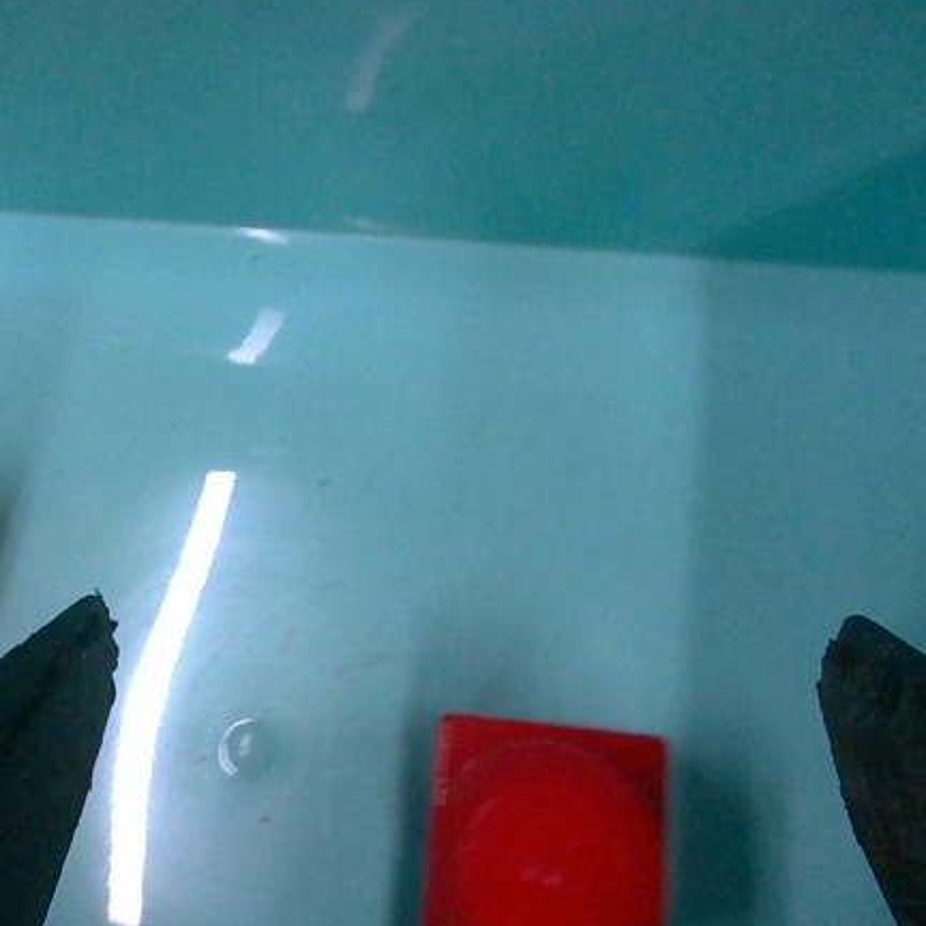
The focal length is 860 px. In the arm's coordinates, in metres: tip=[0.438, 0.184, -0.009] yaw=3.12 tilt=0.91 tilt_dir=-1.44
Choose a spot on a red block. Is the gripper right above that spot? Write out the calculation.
Red block: at (547, 824)
Where the gripper would land: (504, 679)
Offset right in the picture ≈ 0.008 m
Offset up in the picture ≈ -0.021 m
Picture right, in the arm's axes = (cos(yaw), sin(yaw)) = (cos(3.12), sin(3.12)) = (-1.000, 0.022)
Picture up, in the arm's axes = (-sin(yaw), cos(yaw)) = (-0.022, -1.000)
Move = offset right × picture right + offset up × picture up = 0.008 × (-1.000, 0.022) + (-0.021) × (-0.022, -1.000) = (-0.008, 0.021) m
Target = tip + move = (0.438, 0.184) + (-0.008, 0.021) = (0.430, 0.205) m
Length of the move = √((-0.008)² + 0.021²) = 0.022 m
Lined up (within 0.02 m)? 0.022 ≥ 0.02, so no
